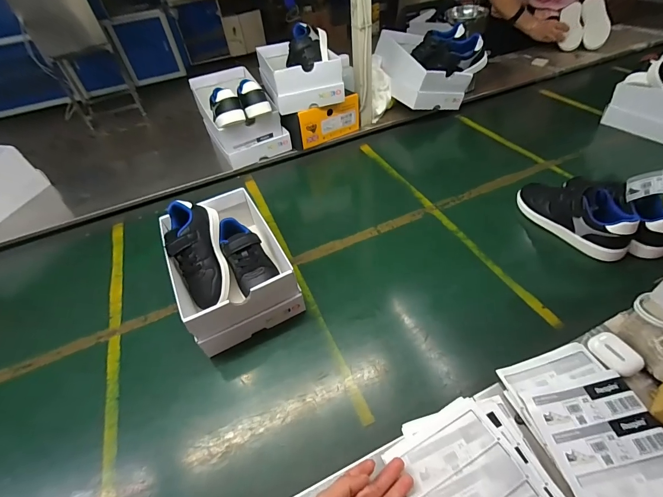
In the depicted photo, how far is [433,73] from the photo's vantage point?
3.026ft

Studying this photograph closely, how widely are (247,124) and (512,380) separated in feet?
2.762

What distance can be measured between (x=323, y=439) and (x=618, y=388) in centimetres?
39.0

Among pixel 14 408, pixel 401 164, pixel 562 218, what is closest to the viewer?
pixel 14 408

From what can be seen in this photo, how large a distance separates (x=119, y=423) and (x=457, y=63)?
1168mm

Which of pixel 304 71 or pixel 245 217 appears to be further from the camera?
pixel 304 71

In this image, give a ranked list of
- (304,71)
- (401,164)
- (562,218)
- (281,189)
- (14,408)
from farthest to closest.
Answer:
(401,164)
(281,189)
(304,71)
(562,218)
(14,408)

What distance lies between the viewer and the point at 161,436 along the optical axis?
473 mm

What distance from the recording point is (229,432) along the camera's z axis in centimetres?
46.7

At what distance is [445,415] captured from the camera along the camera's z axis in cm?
43.1

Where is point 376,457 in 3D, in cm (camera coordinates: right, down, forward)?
(5.5, 25.7, 40.4)

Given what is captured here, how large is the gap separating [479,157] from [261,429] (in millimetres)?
1008

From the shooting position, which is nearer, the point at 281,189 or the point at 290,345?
the point at 290,345

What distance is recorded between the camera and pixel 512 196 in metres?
0.750

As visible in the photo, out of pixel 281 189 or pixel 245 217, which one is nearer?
pixel 245 217

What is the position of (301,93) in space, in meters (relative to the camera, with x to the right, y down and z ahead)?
(-0.077, -0.406, 0.859)

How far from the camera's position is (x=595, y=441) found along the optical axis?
39.2cm

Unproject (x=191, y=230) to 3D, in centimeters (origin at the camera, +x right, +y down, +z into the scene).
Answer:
(-24.8, -3.2, 58.2)

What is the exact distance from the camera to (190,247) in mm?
578

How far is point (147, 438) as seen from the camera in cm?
47.5

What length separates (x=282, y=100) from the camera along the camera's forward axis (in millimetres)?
855

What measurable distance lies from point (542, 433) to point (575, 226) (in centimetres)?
40.6

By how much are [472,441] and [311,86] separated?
2.718 feet
